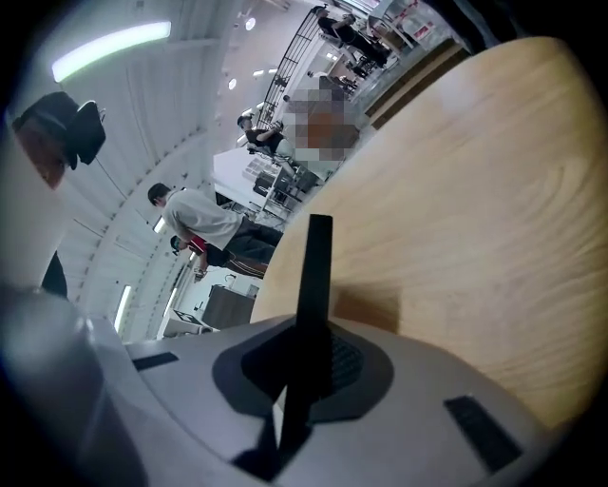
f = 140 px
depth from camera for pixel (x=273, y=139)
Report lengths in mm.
1775 mm.
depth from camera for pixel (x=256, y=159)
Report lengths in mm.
5208 mm.
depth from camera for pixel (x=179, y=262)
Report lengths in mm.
4110 mm.
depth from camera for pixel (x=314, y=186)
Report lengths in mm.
2890 mm.
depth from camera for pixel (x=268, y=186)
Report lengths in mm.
3821 mm.
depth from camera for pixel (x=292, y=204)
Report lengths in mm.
3942 mm.
